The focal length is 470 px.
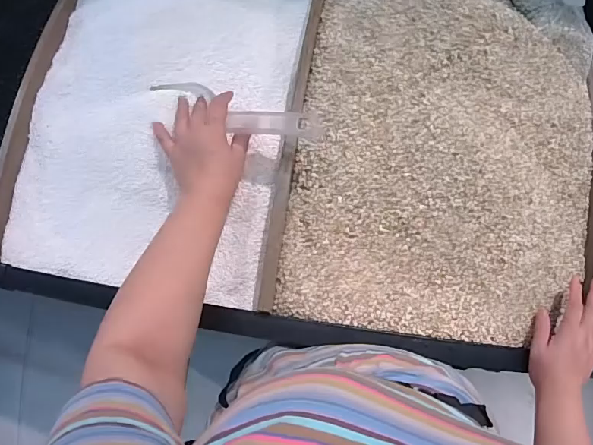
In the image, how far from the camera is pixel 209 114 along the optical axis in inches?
20.18

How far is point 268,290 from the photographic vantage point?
20.83 inches

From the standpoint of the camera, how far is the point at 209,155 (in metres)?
0.491

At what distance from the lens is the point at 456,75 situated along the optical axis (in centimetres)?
55.7

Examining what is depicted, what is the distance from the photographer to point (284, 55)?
0.605 metres

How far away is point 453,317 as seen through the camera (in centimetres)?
53.0

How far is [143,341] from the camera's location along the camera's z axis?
36.8 centimetres

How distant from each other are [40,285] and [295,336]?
34.1 centimetres

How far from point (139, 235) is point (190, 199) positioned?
0.123 m

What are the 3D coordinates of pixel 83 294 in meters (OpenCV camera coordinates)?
(-0.273, 0.087, 0.549)

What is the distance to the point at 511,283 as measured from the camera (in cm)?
53.3

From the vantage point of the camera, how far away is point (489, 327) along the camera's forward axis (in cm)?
52.4

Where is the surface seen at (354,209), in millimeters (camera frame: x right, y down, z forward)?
(69, -16, 556)

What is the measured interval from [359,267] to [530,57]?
0.374 meters

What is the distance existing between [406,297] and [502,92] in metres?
0.299

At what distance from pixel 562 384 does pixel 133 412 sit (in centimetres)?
44.4

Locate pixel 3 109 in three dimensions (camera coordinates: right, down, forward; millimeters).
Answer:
(-441, -181, 593)
